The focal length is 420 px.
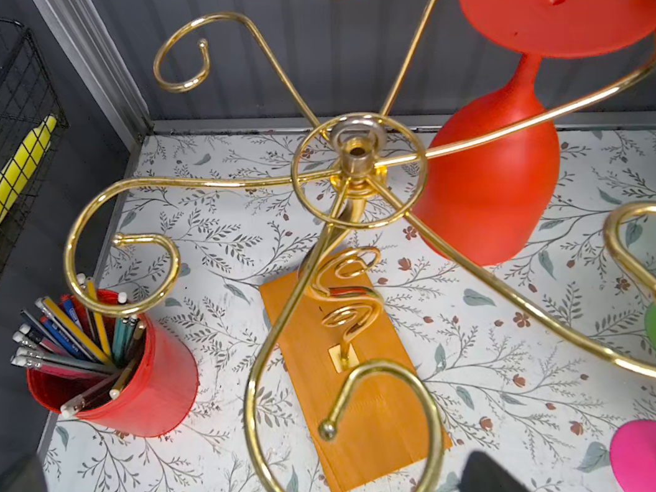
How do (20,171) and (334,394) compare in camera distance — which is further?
(334,394)

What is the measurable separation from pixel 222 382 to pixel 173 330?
8.7cm

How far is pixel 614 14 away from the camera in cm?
18.3

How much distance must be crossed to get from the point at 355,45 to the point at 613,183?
1.104 feet

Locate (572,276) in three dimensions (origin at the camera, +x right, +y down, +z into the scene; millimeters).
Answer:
(253, 30, 506)

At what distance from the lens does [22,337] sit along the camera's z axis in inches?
12.18

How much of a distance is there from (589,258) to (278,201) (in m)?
0.35

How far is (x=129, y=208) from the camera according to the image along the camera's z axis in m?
0.56

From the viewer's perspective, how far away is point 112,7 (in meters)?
0.49

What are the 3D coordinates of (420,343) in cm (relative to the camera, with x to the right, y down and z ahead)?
(9.3, 9.7, 47.7)

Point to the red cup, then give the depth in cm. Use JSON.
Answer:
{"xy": [146, 382], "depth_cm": 32.9}

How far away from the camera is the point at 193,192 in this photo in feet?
1.87

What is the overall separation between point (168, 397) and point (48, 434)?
199 millimetres

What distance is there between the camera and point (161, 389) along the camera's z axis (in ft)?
1.18

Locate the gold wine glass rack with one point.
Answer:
(354,168)

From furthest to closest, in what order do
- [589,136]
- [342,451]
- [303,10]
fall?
1. [589,136]
2. [303,10]
3. [342,451]

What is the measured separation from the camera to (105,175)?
1.925ft

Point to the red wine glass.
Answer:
(488, 174)

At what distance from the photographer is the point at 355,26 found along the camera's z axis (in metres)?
0.52

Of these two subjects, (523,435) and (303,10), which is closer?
(523,435)
